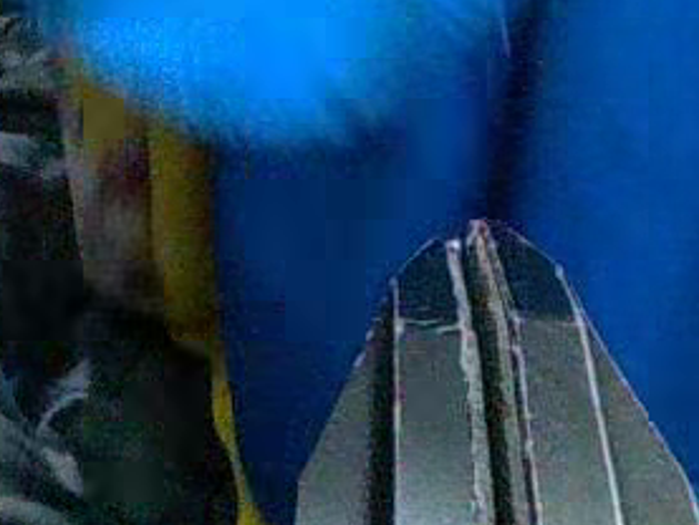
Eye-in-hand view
What is the depth value of point (175, 478) (metres)? A rough figure will do.
Estimated at 0.30 m.

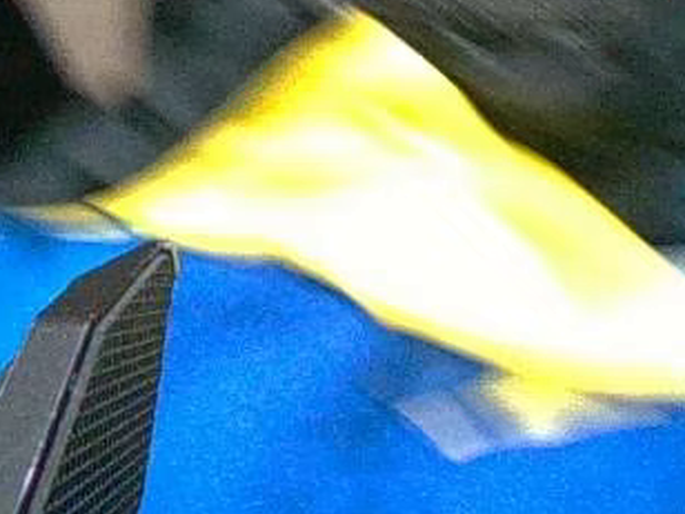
What is the depth value of point (472, 141) (metres)? A rough figure will do.
Estimated at 0.24 m.

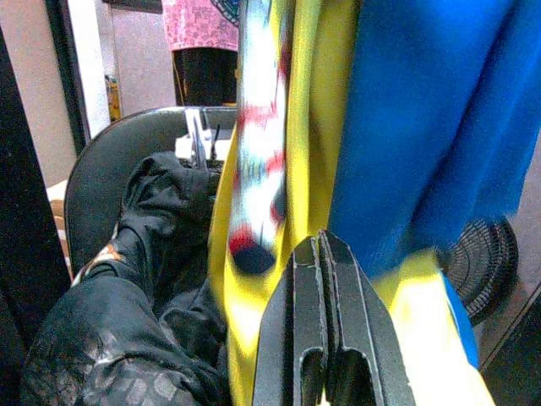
What is the depth value of point (169, 277) (metres)? A rough figure will do.
Estimated at 0.31 m.

